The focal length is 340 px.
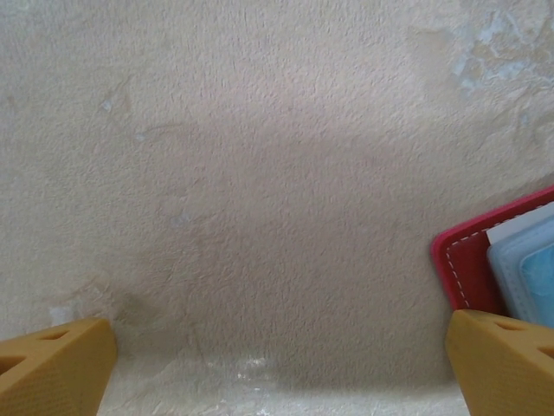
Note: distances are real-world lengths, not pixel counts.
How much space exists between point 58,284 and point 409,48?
0.115 meters

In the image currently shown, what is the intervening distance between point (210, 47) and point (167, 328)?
0.078 meters

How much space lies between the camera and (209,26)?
0.087m

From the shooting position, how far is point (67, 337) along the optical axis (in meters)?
0.079

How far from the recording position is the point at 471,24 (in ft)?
0.285

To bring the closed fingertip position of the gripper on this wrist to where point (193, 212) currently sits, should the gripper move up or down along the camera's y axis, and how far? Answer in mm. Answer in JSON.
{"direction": "up", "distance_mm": 32}

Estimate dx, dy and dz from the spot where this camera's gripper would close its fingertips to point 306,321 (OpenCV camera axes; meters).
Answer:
(0.009, -0.002, 0.002)

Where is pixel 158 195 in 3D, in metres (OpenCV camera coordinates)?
(-0.031, -0.003, 0.092)

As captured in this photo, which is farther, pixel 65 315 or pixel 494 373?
pixel 65 315

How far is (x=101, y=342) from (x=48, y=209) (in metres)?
0.039

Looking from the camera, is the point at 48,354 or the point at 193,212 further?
the point at 193,212

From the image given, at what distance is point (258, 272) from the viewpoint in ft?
0.308

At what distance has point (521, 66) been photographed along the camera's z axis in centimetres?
8.8

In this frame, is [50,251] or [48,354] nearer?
[48,354]

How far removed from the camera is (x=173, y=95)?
89 mm

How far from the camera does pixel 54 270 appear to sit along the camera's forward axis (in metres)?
0.094

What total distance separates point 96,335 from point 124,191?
38mm

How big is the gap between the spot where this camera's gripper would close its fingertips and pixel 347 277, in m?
0.024

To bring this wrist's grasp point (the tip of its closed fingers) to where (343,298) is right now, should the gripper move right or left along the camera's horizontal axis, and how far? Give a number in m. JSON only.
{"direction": "right", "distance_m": 0.019}

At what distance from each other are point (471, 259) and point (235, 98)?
0.077 m

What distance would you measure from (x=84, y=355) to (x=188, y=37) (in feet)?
0.277

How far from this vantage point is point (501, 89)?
0.089m

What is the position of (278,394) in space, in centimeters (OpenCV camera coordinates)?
(0.1, 5.5, 9.8)

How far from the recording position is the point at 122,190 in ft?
0.300

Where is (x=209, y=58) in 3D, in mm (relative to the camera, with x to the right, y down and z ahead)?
(-17, -38, 88)
